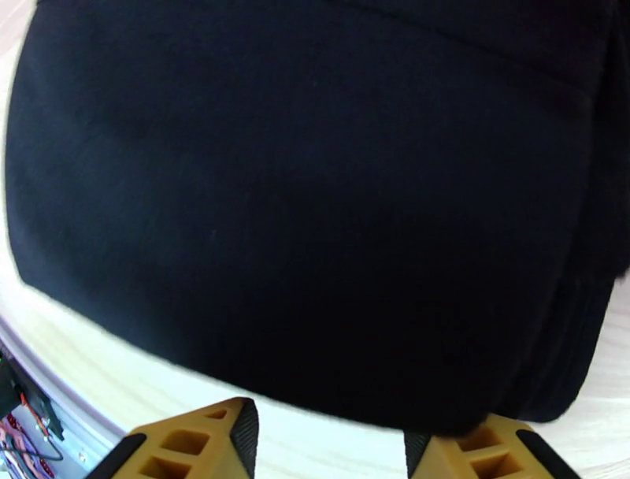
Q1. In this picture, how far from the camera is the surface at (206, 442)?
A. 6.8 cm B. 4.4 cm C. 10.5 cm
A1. A

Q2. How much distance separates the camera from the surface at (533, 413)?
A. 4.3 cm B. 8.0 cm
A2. B

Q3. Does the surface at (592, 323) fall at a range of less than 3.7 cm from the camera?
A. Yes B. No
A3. B

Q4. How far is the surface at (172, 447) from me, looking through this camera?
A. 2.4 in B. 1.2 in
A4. A

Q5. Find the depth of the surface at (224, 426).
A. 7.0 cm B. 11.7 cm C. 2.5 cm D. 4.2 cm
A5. A

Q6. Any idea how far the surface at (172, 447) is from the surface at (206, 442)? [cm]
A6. 0.9 cm

